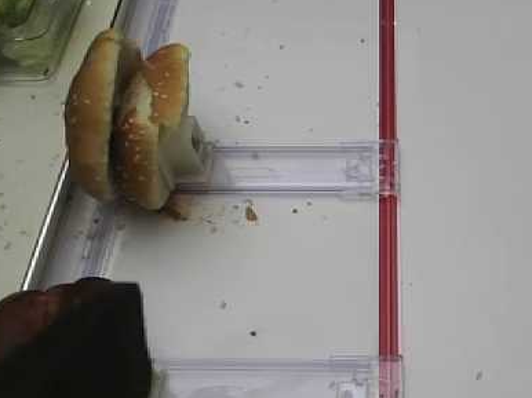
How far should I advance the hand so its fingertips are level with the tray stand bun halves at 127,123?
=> 0.218 m
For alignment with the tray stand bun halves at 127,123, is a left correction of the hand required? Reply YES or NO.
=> YES
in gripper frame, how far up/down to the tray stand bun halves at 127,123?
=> down 0.036 m
